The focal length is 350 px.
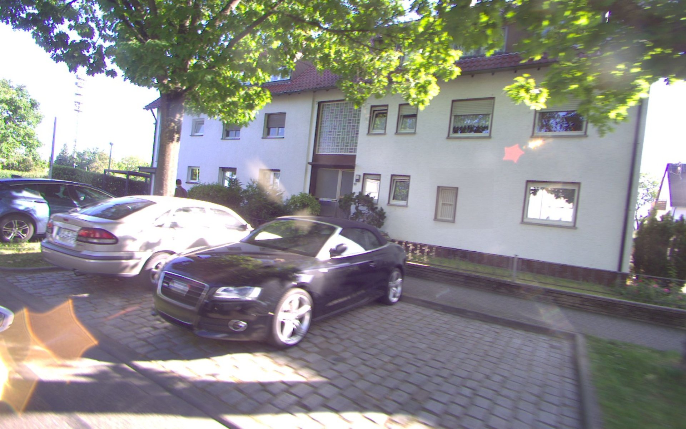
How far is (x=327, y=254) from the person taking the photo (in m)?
4.58

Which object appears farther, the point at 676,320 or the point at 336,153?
the point at 336,153

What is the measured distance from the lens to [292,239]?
478 centimetres

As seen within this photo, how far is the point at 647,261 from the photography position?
10.3m

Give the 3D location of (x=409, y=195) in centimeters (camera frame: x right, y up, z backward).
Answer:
(259, 112, -1402)

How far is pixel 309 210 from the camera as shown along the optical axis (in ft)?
50.6

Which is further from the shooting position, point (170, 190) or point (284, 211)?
point (284, 211)

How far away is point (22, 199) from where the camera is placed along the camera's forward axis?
787 centimetres

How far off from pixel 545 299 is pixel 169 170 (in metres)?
9.02

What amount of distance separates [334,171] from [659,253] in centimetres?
1186

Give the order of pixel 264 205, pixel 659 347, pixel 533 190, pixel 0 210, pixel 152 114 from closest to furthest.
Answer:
pixel 659 347 → pixel 0 210 → pixel 533 190 → pixel 264 205 → pixel 152 114

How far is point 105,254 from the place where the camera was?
16.0 ft

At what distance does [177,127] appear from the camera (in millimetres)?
8756

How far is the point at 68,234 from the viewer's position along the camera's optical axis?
503cm

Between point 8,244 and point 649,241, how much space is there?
1627 cm

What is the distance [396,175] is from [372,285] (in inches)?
325

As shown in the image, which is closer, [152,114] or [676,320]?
[676,320]

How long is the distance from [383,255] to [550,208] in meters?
8.87

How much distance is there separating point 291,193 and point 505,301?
39.4 feet

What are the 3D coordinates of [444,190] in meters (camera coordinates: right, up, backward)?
(3.83, 1.24, -13.49)

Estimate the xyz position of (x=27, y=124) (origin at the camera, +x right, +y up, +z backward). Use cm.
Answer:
(-2985, 900, -3322)

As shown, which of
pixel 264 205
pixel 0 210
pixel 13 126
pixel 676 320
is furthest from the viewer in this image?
pixel 13 126

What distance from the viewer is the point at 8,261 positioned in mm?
6085
